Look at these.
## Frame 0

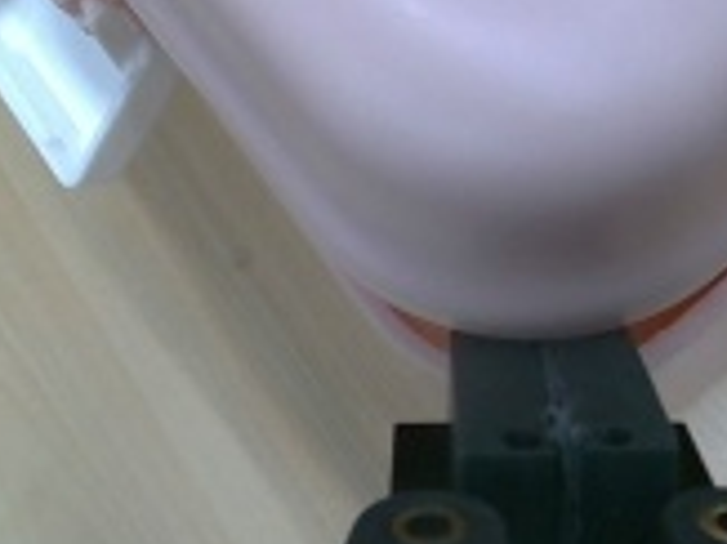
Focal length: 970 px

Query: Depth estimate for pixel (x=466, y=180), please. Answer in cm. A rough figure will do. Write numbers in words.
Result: eight centimetres
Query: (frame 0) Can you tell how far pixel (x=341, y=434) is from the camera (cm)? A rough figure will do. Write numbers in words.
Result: twenty-five centimetres
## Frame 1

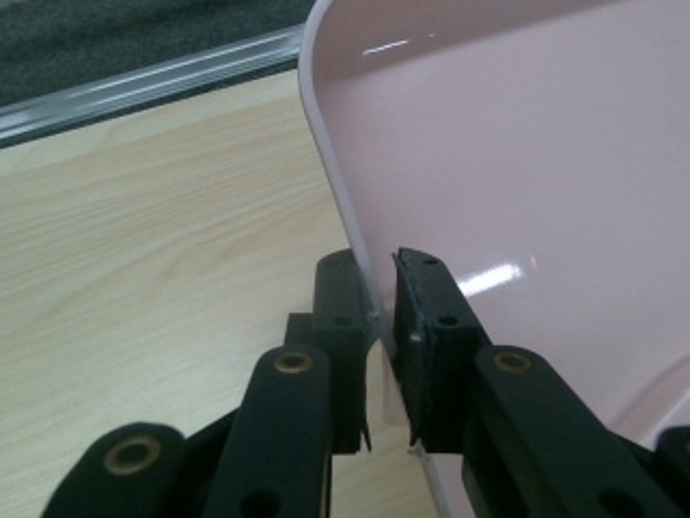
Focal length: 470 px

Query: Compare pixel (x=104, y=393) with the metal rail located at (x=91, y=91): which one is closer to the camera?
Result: pixel (x=104, y=393)
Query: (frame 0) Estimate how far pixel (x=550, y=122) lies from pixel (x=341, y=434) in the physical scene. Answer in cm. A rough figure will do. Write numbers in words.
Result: eighteen centimetres
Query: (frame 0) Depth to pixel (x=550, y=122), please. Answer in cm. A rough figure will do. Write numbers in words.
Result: eight centimetres
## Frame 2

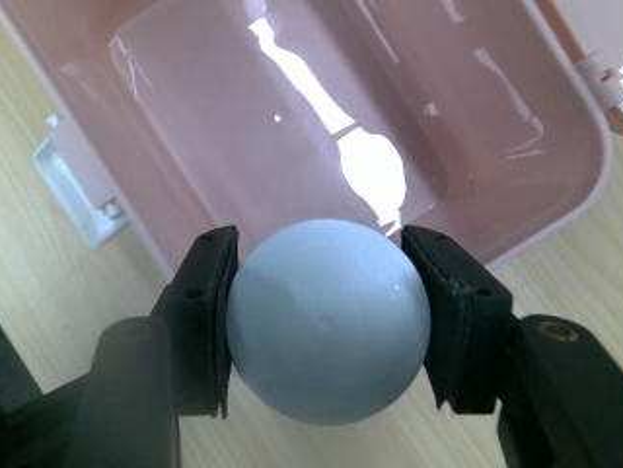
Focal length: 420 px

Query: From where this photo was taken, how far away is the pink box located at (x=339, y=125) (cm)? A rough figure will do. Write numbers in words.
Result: twenty-seven centimetres
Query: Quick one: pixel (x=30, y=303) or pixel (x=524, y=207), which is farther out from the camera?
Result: pixel (x=30, y=303)
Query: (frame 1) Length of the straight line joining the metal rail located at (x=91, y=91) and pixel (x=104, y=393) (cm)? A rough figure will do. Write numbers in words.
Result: one hundred centimetres
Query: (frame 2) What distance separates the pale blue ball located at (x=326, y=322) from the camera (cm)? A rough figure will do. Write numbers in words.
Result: eight centimetres
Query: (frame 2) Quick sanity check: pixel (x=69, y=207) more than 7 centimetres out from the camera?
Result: yep
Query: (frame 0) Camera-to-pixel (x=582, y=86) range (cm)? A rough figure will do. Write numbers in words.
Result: eight centimetres
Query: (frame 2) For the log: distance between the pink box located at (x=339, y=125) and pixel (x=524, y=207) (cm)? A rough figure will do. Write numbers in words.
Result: thirteen centimetres
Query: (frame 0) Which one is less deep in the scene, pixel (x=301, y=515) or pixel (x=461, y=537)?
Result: pixel (x=461, y=537)
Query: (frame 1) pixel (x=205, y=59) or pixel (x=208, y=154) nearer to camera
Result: pixel (x=208, y=154)
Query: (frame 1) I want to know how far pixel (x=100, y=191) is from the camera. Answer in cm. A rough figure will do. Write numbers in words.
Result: twenty-seven centimetres
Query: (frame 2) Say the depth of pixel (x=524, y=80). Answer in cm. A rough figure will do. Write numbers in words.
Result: eighteen centimetres
